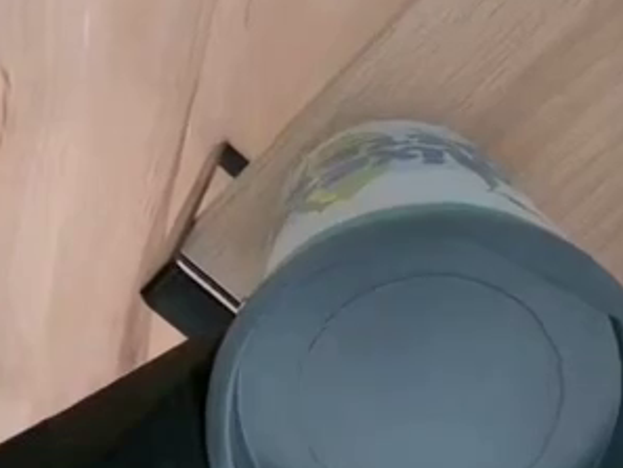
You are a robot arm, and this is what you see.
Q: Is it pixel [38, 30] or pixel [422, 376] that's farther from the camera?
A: pixel [38, 30]
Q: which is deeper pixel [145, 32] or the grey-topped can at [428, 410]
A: pixel [145, 32]
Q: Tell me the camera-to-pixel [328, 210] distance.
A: 10.0 cm
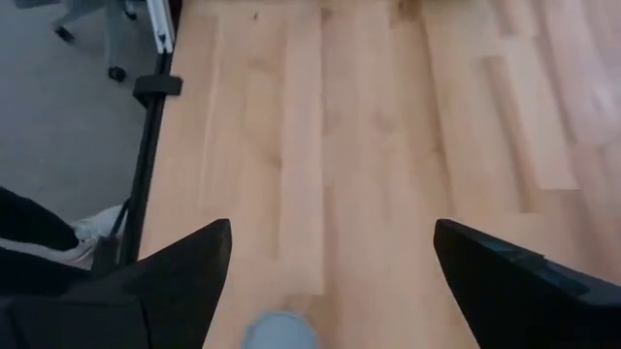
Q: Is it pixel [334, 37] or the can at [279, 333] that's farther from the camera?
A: pixel [334, 37]
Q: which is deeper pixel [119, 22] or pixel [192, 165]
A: pixel [119, 22]
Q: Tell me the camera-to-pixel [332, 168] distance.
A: 35.4 cm
